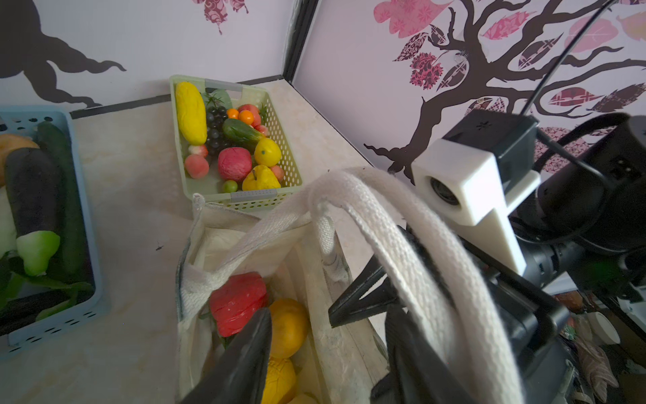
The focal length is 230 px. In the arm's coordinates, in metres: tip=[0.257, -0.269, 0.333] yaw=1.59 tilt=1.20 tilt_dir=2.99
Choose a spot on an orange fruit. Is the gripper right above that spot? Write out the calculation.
Orange fruit: pixel (288, 325)
Where the gripper would land: (235, 375)
Error right in the image ≈ 0.041 m
Error up in the image ≈ 0.040 m
Image right, in the arm's axes = (cos(yaw), sin(yaw)) = (cos(1.59), sin(1.59)) = (-0.019, 1.000)
Image up, in the arm's axes = (-sin(yaw), cos(yaw)) = (-1.000, -0.019)
Move = error right · image right + error up · image up = 0.041 · (-0.019, 1.000) + 0.040 · (-1.000, -0.019) = (-0.041, 0.040) m
Goal = tip + move = (0.257, -0.269) + (-0.041, 0.040) = (0.216, -0.229) m
Distance to move = √((-0.041)² + 0.040²) = 0.057 m
Lined up (within 0.02 m)? 0.057 ≥ 0.02, so no
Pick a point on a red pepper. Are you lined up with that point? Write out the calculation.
Red pepper: pixel (237, 302)
Where the gripper would land: (235, 375)
Error right in the image ≈ -0.022 m
Error up in the image ≈ 0.066 m
Image right, in the arm's axes = (cos(yaw), sin(yaw)) = (cos(1.59), sin(1.59)) = (-0.019, 1.000)
Image up, in the arm's axes = (-sin(yaw), cos(yaw)) = (-1.000, -0.019)
Move = error right · image right + error up · image up = -0.022 · (-0.019, 1.000) + 0.066 · (-1.000, -0.019) = (-0.066, -0.023) m
Goal = tip + move = (0.257, -0.269) + (-0.066, -0.023) = (0.191, -0.292) m
Distance to move = √((-0.066)² + (-0.023)²) = 0.070 m
Lined up (within 0.02 m)? 0.070 ≥ 0.02, so no
